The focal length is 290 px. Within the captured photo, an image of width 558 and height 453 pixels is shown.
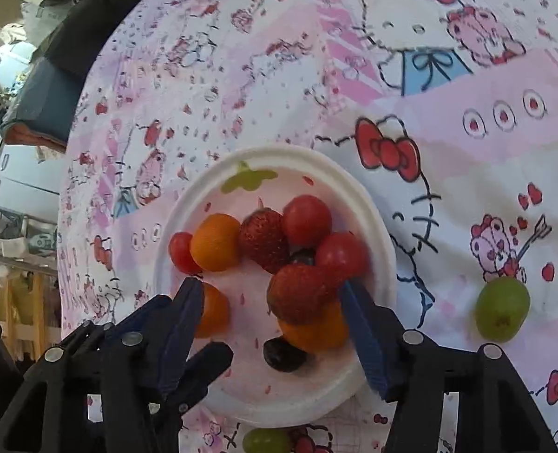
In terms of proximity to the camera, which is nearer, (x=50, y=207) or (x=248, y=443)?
(x=248, y=443)

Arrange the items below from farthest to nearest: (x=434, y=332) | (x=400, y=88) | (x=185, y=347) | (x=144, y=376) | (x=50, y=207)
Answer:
(x=50, y=207) > (x=400, y=88) > (x=434, y=332) > (x=185, y=347) > (x=144, y=376)

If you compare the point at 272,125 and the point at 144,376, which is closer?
the point at 144,376

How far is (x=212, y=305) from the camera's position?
0.20m

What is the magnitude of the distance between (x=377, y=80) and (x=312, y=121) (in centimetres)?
5.3

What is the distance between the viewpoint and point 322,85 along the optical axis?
0.615ft

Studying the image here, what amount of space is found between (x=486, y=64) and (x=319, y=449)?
27.2 centimetres

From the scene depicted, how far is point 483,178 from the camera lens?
0.405 ft

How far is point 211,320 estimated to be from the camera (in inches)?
7.77

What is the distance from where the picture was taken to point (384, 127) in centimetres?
15.2

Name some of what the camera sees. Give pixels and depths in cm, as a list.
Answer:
- dark grape (283, 355): 16.9 cm
- white plate (369, 208): 15.1 cm
- strawberry (299, 291): 13.9 cm

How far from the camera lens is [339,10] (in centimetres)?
19.5

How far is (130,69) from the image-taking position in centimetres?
36.5

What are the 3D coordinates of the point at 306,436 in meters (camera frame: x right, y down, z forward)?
(0.020, 0.146, 0.159)

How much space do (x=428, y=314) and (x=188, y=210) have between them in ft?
0.65

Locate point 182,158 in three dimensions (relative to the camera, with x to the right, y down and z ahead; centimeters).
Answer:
(-9.2, -6.4, 25.9)

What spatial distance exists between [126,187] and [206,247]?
6.37 inches

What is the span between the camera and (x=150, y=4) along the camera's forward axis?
0.41 m
